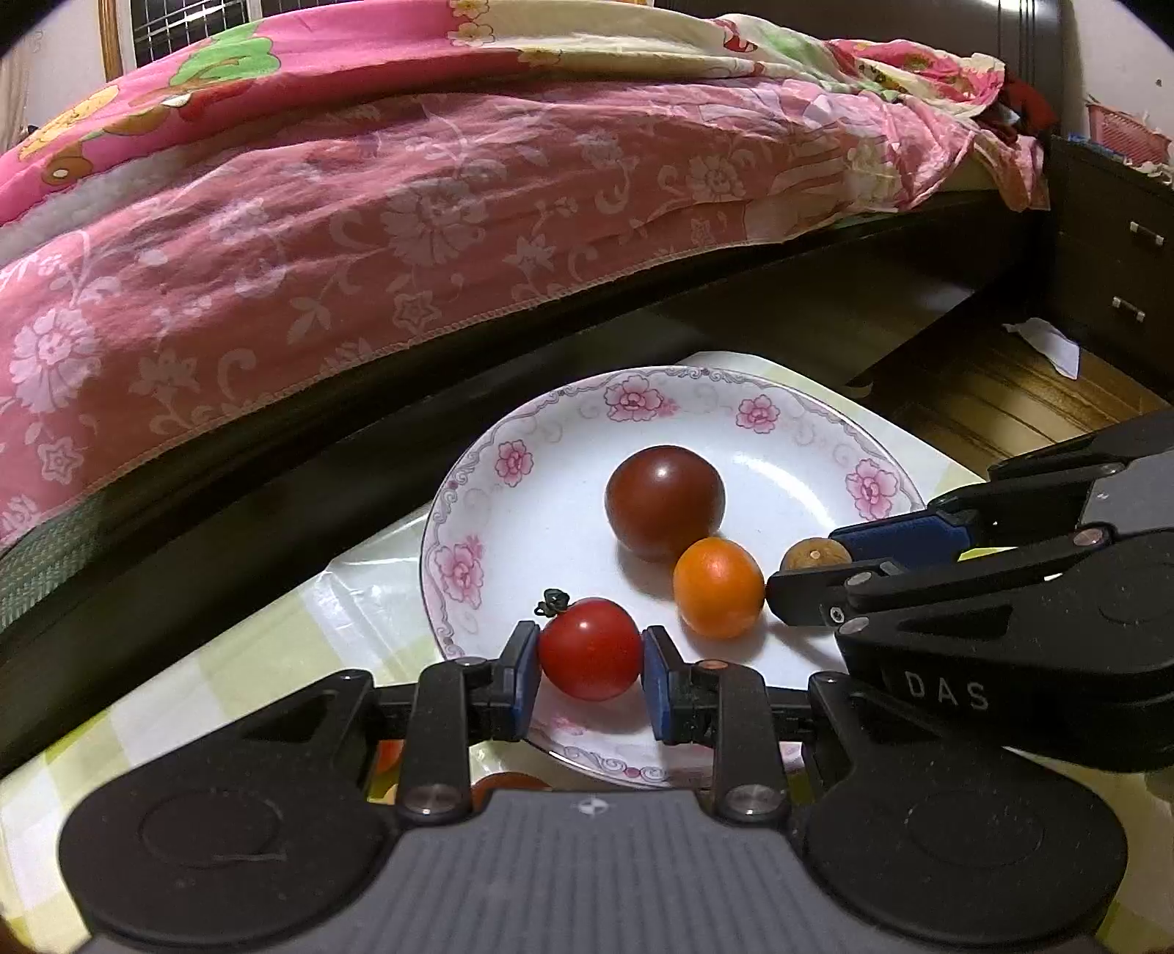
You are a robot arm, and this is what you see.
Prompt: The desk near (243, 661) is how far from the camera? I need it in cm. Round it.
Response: Estimated at 18 centimeters.

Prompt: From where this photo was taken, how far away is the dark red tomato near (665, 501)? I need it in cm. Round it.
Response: 18 centimeters or so.

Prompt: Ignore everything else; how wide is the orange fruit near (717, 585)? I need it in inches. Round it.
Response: Something like 1 inch.

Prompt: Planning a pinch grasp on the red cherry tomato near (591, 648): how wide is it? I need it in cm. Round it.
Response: About 3 centimeters.

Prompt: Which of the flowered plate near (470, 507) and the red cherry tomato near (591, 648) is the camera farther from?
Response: Farther: the flowered plate

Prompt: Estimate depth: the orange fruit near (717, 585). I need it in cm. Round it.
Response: It's roughly 17 centimeters from the lens.

